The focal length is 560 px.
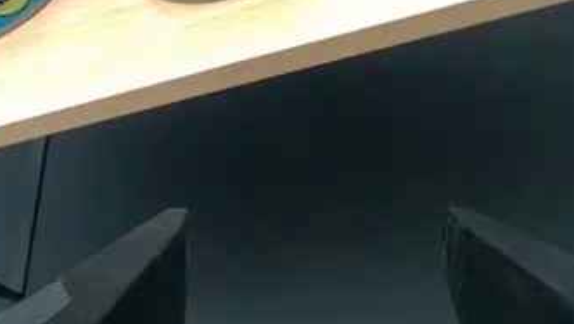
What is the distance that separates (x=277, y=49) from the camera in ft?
0.603

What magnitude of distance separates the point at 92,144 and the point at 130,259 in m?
0.329

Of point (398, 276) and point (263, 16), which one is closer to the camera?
point (263, 16)

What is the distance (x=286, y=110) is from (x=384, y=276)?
12.5 cm

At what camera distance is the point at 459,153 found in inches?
12.40

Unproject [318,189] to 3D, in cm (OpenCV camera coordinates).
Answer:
(1.8, 1.6, 32.5)

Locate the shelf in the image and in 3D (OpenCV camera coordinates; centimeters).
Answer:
(310, 26), at (0.8, -4.5, 18.5)

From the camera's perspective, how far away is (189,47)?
0.195 meters

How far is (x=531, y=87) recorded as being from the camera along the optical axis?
1.065 feet

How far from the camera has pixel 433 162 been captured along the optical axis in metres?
0.316

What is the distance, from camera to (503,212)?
292 millimetres

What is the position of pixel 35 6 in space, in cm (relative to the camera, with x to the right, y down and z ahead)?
(-10.6, -6.5, 22.7)

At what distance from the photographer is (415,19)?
17.8 cm

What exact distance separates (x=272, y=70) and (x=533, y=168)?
0.580 feet

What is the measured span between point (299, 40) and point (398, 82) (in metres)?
0.177

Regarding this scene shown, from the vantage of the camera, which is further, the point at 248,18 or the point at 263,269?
the point at 263,269

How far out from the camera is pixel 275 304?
0.974ft

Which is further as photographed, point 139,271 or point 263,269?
point 263,269
